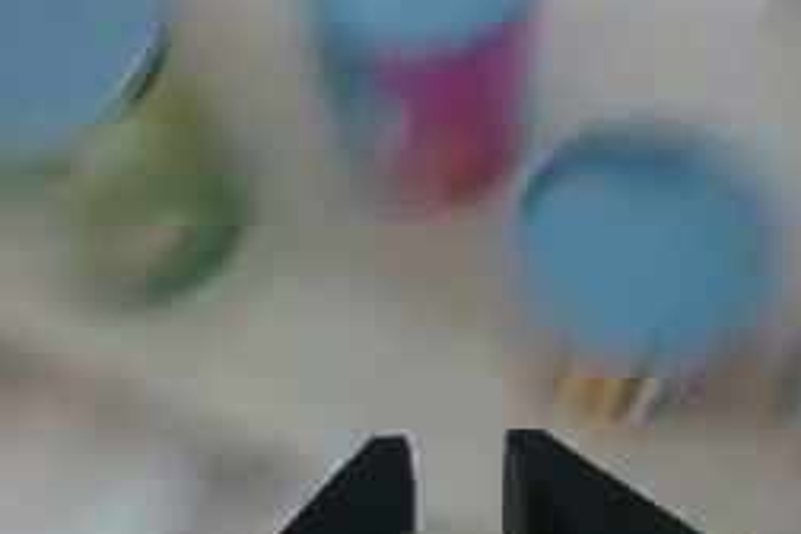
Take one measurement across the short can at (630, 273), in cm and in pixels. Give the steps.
Physical size ≈ 5.8 cm
Edge pixels: (519, 273), (770, 273)
Size in the image = 770 - 519 = 251 px
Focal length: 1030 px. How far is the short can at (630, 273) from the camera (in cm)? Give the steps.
Depth = focal length × physical size / size in the image = 1030 × 5.8 / 251 = 23.8 cm
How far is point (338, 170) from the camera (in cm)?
32.8
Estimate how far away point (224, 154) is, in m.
0.312
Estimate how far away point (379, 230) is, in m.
0.318
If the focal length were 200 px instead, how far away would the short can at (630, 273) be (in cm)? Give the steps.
Depth = focal length × physical size / size in the image = 200 × 5.8 / 251 = 4.6 cm
